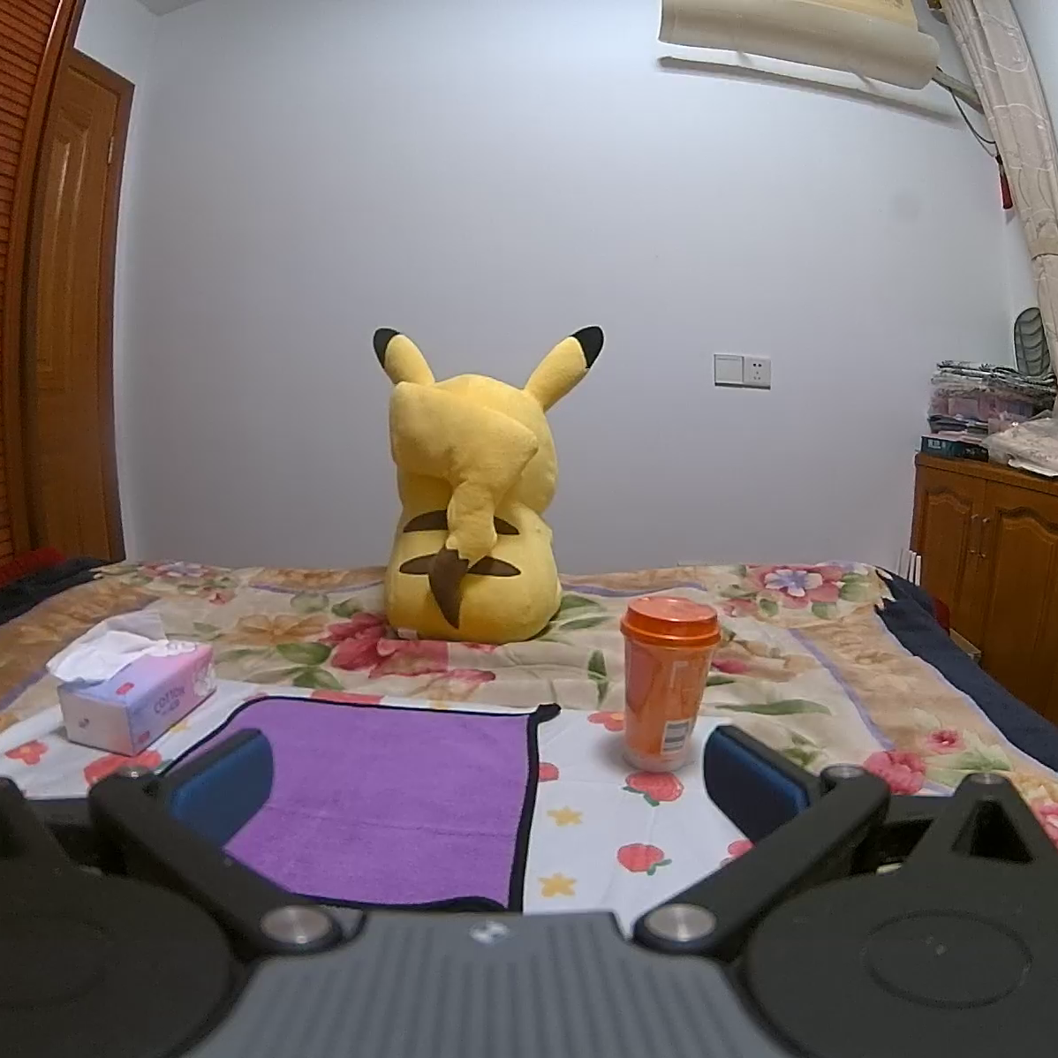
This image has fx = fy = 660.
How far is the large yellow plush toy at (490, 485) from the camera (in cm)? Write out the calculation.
Physical size ≈ 35.0 cm
Opposite edges: (489, 378), (492, 643)
Size in the image = √((492 - 489)² + (643 - 378)²) = 265 px
Depth = focal length · physical size / size in the image = 660 · 35.0 / 265 = 87.2 cm
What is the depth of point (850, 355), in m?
1.60
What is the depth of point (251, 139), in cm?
160.1
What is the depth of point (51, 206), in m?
1.35
